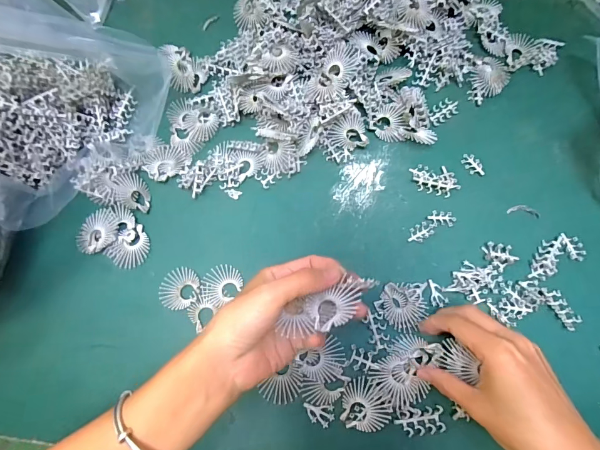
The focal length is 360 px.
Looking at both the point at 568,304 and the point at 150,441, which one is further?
the point at 568,304

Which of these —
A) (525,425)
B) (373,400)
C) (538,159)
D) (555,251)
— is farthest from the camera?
(538,159)

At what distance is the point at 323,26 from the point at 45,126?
0.31 m

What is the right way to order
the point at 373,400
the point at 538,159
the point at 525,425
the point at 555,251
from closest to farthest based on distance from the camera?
the point at 525,425 → the point at 373,400 → the point at 555,251 → the point at 538,159

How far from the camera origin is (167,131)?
40.5cm

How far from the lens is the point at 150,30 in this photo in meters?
0.47

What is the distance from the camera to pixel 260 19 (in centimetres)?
43.7

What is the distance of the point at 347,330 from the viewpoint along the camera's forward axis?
32.6 cm

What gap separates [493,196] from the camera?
37.0 centimetres

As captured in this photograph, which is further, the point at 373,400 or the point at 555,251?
the point at 555,251

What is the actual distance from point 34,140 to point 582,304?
54.2cm

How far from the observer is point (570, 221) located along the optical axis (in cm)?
35.3

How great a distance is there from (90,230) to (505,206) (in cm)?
42.4

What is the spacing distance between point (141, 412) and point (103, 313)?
146 millimetres

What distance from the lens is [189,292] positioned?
1.132 feet

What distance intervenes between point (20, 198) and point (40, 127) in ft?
0.24

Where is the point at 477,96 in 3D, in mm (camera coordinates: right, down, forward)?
(203, -147, 408)

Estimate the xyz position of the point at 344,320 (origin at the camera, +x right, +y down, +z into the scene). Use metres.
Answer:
(0.031, 0.067, 0.249)

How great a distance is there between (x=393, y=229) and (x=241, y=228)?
157 millimetres

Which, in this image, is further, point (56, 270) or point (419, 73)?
point (419, 73)

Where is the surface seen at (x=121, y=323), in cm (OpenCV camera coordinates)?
(-17.3, 9.5, 34.6)

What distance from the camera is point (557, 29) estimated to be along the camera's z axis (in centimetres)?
43.2

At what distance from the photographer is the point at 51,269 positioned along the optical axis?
0.36m
